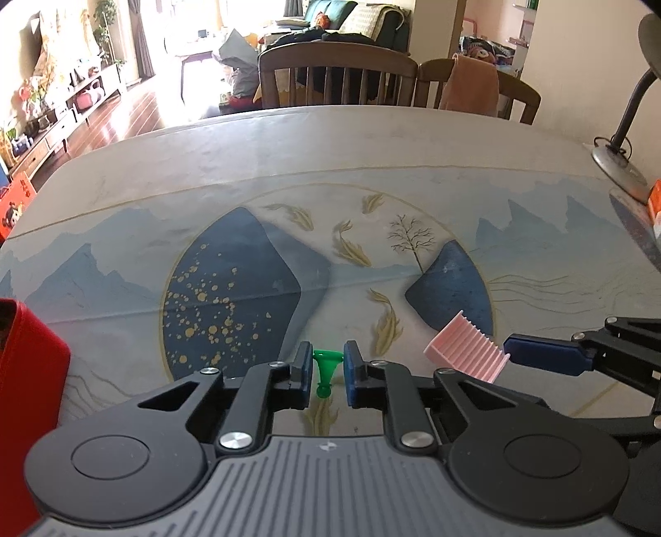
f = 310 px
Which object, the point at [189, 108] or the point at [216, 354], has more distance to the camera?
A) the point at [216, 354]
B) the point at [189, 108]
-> B) the point at [189, 108]
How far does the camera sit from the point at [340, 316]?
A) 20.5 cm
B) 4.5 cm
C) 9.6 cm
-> A) 20.5 cm
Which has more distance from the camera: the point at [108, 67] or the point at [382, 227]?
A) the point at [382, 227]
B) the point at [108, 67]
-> B) the point at [108, 67]
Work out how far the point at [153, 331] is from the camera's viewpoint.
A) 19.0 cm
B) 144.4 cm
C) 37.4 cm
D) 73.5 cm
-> A) 19.0 cm
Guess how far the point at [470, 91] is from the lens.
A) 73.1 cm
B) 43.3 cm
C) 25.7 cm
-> A) 73.1 cm
